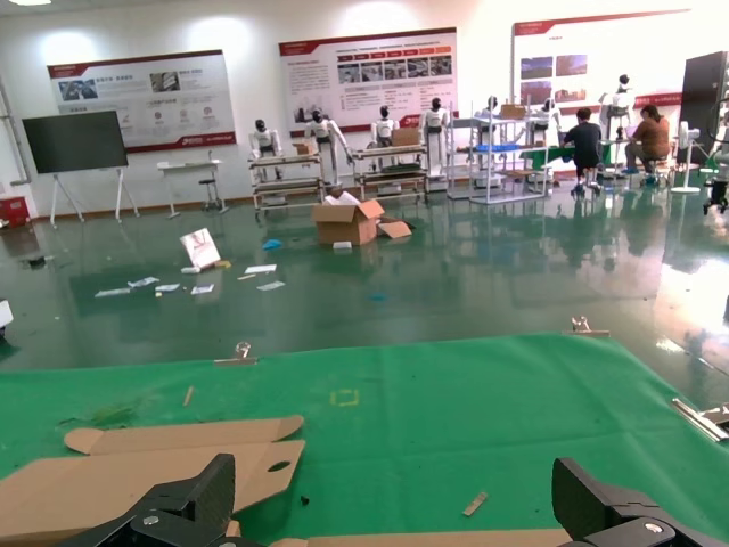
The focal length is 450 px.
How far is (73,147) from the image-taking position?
6549mm

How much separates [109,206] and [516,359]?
7505mm

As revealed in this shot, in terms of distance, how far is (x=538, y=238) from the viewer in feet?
14.404

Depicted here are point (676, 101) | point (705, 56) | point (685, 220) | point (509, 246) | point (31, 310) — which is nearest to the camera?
point (31, 310)

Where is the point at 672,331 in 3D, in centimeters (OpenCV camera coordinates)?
(171.0, 30.6, 247.1)

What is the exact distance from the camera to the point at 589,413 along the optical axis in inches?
21.67

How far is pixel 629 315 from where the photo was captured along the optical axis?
2.700 m

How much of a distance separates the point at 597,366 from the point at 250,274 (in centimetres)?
352.7

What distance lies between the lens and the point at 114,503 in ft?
1.389

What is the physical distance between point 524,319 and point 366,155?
4.343 meters

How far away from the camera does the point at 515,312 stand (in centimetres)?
282.9

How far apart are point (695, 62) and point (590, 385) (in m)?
7.369

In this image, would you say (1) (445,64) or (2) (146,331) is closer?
(2) (146,331)

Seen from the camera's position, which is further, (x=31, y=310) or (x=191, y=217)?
(x=191, y=217)

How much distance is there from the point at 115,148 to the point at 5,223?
1.901 meters

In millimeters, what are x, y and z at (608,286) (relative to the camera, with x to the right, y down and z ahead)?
(1716, 72, 3148)

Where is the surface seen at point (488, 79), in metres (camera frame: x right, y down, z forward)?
(1.749, -2.848, 6.410)

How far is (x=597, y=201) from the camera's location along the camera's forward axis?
5762 millimetres

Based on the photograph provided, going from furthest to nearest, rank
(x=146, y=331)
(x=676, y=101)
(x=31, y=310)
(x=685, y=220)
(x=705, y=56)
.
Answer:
(x=676, y=101) → (x=705, y=56) → (x=685, y=220) → (x=31, y=310) → (x=146, y=331)

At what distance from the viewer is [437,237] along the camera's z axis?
4.665m

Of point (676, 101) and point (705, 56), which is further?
point (676, 101)

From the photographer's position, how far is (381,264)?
3.922 m

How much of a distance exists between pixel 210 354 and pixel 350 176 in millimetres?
4681
